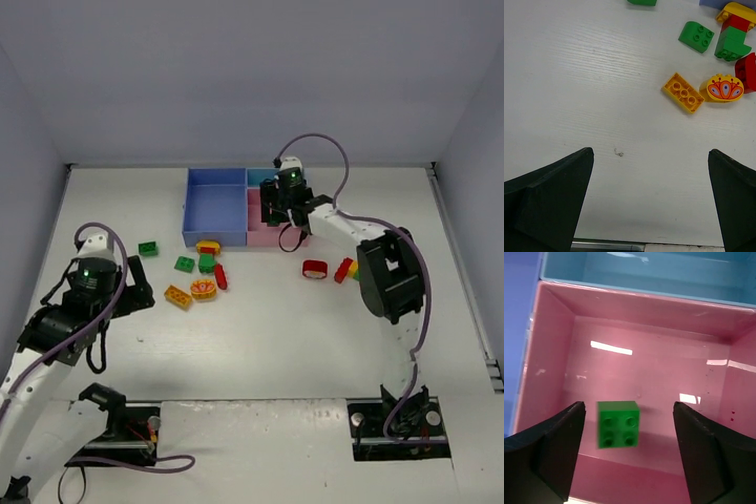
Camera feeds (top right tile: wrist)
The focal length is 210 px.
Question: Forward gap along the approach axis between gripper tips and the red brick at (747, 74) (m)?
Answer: That'd be 0.19 m.

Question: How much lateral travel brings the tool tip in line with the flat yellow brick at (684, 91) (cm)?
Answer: 5 cm right, roughly.

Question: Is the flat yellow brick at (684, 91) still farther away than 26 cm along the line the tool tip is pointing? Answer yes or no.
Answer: no

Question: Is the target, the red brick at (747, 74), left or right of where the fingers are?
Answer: Right.

